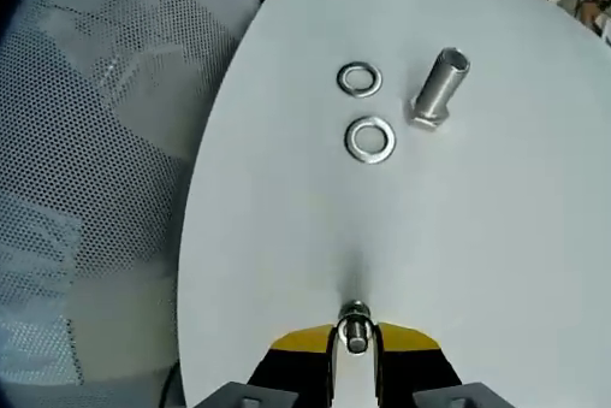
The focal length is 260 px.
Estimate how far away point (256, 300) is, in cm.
16.3
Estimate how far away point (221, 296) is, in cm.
16.4
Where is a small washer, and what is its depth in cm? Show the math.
Position in the image: (367, 158)
Opposite edges: (345, 139), (395, 139)
Apparent span = 395 − 345 = 50 px
Actual span ≈ 3.5 cm
Depth = focal length × actual span / apparent span = 260 × 3.5 / 50 = 18.2 cm
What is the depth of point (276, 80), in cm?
18.5
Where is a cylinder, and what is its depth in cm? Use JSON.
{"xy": [450, 69], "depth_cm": 11.4}
